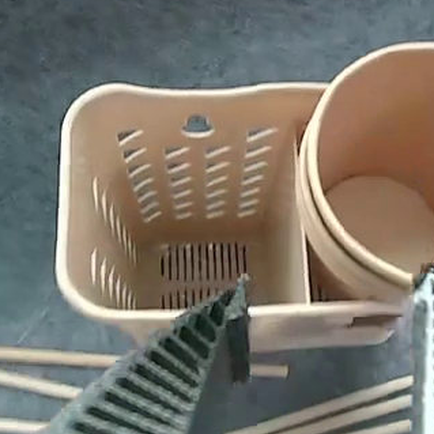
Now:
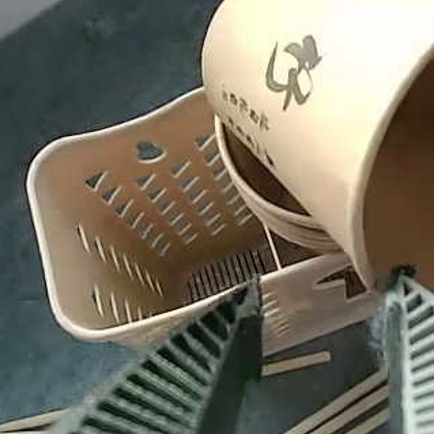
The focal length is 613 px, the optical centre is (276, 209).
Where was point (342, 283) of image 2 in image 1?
[344, 323]
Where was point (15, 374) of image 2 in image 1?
out of view
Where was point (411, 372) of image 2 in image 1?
on the gripper
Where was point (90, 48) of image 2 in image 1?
out of view
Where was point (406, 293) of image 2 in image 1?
on the gripper
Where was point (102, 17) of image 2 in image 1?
out of view
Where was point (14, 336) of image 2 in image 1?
out of view
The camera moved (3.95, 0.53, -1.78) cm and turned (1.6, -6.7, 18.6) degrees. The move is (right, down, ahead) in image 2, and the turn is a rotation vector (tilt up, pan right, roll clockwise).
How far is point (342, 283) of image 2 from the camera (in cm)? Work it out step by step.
Match in image 1: (344, 323)
Lens distortion: small
With the camera's turn undone = (344, 323) rotated by (-1.6, 6.7, -18.6) degrees = (454, 303)
Disparity in x = 454 - 342 = 112 px
Pixels from centre = 454 - 276 = 178 px
Depth = (focal length × move right - pixels from centre × move ahead) / disparity = (613 × 3.95 - 178 × (-1.78)) / 112 = (2421.35 - (-316.84)) / 112 = 2738.19 / 112 = 24.4 cm
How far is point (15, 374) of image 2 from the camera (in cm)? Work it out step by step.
Match in image 1: out of view, so can't triangulate
Estimated depth ≈ 35.5 cm
